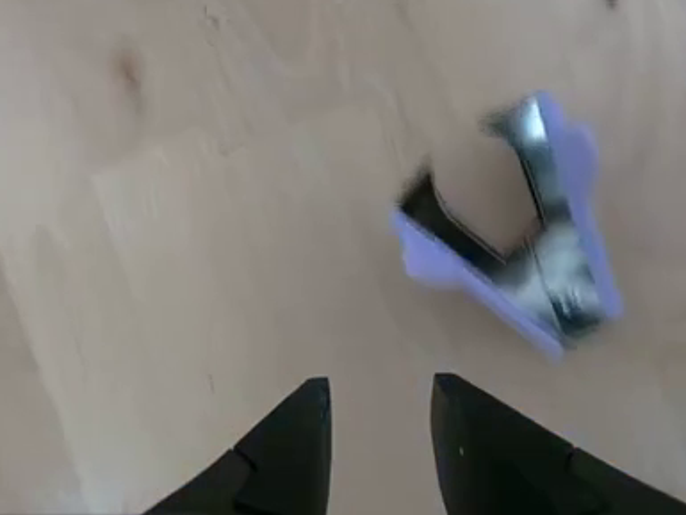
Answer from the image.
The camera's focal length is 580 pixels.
Q: Relative to where the hand is now, is the purple stapler remover left or right? Tell me briefly.
A: Pretty sure it's right.
Q: Distance from the jaw tips to the purple stapler remover along the approach axis? Tell me briefly.
A: 0.029m ahead.
Q: vertical gripper-frame offset to the purple stapler remover? Tell me briefly.
A: Jog 0.012m up.
